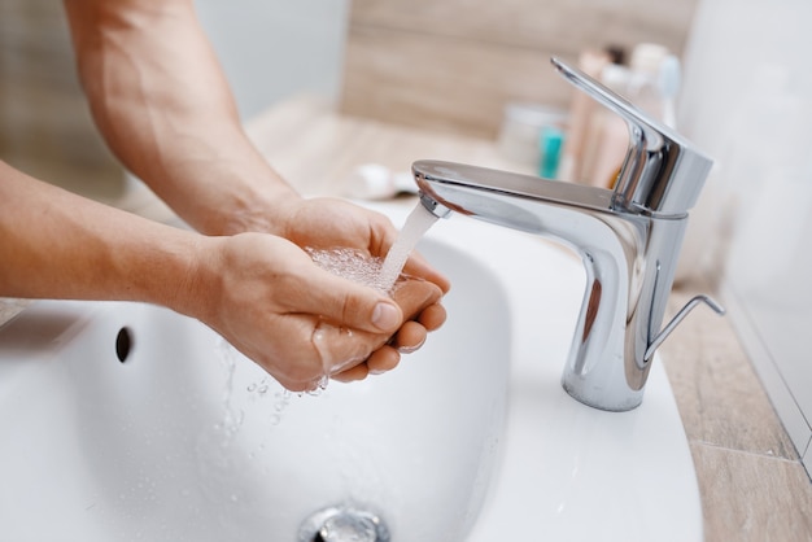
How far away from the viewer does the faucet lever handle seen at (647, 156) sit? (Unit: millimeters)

Measured from the camera, the faucet lever handle seen at (647, 156) is 535 mm away.

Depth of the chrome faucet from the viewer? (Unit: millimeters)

From the viewpoint of this photo, the chrome faucet is 556 mm away.

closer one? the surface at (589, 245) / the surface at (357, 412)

Looking at the surface at (589, 245) and the surface at (357, 412), what sits nearer the lens is the surface at (589, 245).

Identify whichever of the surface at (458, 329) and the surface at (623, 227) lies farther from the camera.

Checking the surface at (458, 329) against the surface at (623, 227), the farther from the camera turns out to be the surface at (458, 329).

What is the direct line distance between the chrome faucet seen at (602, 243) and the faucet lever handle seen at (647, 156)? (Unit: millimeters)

Taking depth into account, the chrome faucet seen at (602, 243) and the faucet lever handle seen at (647, 156) are 47 mm apart.

